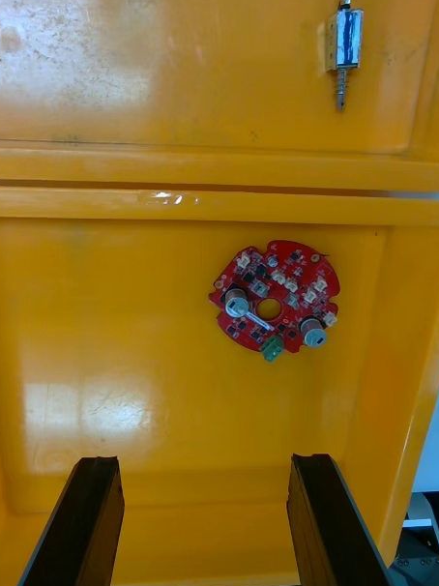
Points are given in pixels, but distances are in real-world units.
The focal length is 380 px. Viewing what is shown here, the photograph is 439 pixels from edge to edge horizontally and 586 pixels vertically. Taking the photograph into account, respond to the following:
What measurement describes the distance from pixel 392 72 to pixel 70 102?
0.674 ft

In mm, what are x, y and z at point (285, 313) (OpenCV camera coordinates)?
(49, 15, 284)

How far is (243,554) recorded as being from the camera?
313 millimetres

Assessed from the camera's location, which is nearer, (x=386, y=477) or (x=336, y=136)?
(x=336, y=136)

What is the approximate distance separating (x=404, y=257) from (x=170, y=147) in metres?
0.175

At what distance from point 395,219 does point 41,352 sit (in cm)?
25.6

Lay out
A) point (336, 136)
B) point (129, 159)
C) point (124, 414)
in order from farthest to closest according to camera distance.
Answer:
point (124, 414) → point (336, 136) → point (129, 159)

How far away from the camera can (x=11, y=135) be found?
0.231 m

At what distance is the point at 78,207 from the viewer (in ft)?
0.624

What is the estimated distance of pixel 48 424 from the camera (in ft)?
1.001

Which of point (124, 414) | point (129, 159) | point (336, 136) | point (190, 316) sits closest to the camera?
point (129, 159)

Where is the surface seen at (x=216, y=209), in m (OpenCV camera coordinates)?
(-0.002, -0.043, 0.197)

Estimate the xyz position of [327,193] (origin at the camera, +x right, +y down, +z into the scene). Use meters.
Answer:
(0.058, -0.053, 0.204)

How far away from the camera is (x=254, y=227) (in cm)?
26.6

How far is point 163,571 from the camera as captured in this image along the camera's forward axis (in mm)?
299

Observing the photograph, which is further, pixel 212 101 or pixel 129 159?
pixel 212 101

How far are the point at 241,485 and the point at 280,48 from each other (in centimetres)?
34.8

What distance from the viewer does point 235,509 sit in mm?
347

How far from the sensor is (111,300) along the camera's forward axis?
0.274 metres

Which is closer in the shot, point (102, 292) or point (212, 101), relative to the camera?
point (212, 101)

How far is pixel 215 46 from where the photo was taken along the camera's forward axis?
227mm

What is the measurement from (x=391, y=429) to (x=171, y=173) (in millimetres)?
239

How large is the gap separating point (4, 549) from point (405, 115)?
44.7 cm
